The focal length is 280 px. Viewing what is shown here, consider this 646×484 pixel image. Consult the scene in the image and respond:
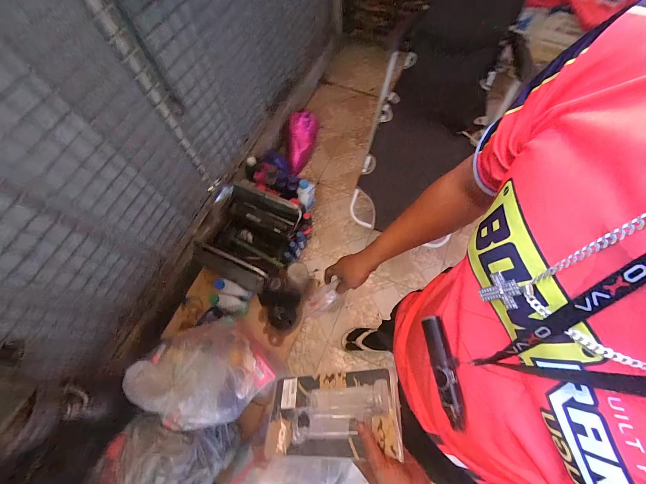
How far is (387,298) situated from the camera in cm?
140.2

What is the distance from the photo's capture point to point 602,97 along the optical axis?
0.184 metres

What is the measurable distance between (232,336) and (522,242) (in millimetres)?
977

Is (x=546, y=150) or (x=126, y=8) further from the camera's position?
(x=126, y=8)

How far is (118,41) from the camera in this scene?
2.581 ft

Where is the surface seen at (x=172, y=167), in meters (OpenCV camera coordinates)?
(-0.614, -0.306, 1.140)

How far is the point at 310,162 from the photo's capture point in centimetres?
172.5

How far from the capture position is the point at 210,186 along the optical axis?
1.381 metres

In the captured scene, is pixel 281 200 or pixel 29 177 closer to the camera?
pixel 29 177

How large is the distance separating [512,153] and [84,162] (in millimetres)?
1015

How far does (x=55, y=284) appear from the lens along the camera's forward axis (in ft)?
2.760

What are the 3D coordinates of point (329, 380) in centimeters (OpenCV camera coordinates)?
(1.3, 26.3, 52.9)

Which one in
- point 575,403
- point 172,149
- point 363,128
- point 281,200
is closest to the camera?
point 575,403

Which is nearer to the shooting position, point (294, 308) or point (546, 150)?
point (546, 150)

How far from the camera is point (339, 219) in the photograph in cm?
158.8

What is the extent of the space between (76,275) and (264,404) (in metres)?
0.850

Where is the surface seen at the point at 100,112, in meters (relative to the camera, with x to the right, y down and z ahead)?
(-0.647, -0.378, 0.814)

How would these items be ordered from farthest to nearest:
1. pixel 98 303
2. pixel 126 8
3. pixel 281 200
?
pixel 281 200
pixel 98 303
pixel 126 8

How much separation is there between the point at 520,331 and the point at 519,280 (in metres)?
0.044

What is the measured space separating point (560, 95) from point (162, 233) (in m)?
1.311

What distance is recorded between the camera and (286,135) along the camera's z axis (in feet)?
5.226

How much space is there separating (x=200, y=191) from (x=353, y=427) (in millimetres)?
1217

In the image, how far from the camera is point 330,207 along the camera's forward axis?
1616 millimetres
